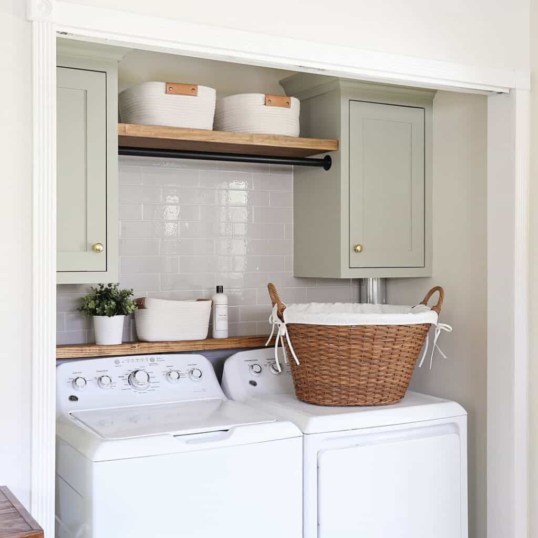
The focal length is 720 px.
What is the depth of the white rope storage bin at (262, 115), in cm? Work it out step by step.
Edges: (215, 111), (299, 117)
Physical span ≈ 33.0 cm
Apparent span = √((299 - 215)² + (117 - 111)²) = 84 px
Depth = focal length × physical span / apparent span = 720 × 33.0 / 84 = 282.9 cm
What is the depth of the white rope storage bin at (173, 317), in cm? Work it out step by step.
Edges: (134, 319), (209, 321)
Physical span ≈ 28.9 cm
Apparent span = √((209 - 134)² + (321 - 319)²) = 75 px
Depth = focal length × physical span / apparent span = 720 × 28.9 / 75 = 277.4 cm
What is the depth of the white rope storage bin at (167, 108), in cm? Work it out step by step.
Edges: (118, 100), (215, 108)
Physical span ≈ 35.8 cm
Apparent span = √((215 - 118)² + (108 - 100)²) = 97 px
Depth = focal length × physical span / apparent span = 720 × 35.8 / 97 = 265.7 cm
